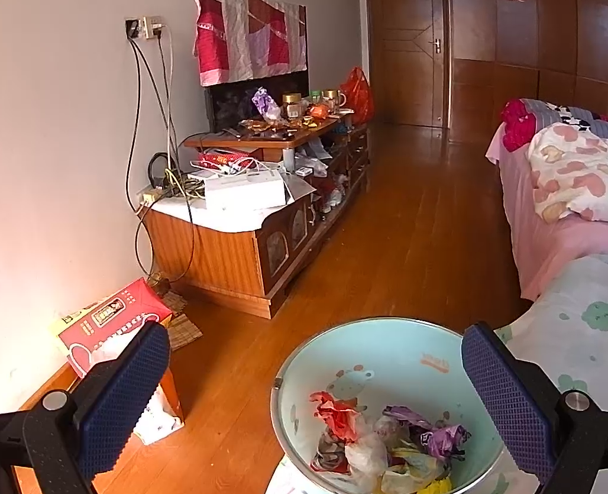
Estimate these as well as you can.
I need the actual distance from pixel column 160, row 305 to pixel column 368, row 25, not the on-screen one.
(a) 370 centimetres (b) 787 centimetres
(a)

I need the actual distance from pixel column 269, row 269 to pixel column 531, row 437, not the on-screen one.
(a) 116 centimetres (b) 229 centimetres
(a)

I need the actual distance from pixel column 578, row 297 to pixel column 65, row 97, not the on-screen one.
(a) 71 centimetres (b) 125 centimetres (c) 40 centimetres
(b)

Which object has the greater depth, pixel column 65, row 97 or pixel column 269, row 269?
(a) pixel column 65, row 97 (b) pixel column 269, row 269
(b)

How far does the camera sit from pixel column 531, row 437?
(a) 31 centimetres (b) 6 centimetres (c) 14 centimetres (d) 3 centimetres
(b)

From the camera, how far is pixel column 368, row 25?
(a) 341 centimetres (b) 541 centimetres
(a)

